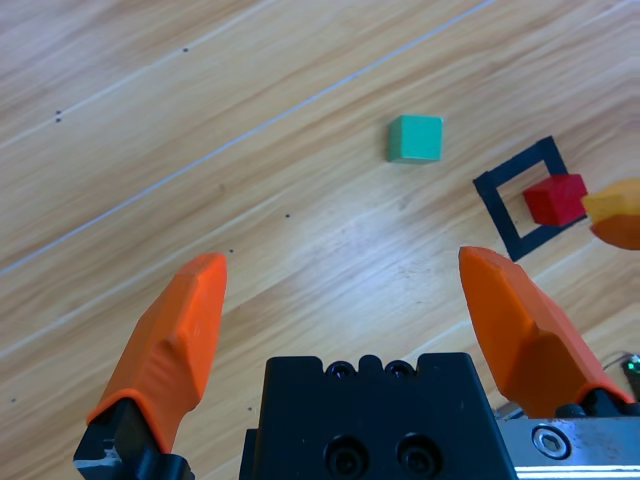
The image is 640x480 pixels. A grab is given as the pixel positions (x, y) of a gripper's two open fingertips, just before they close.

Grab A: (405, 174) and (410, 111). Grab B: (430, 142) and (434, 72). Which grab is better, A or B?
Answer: A

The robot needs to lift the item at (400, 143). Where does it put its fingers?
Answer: [[407, 104], [412, 181]]

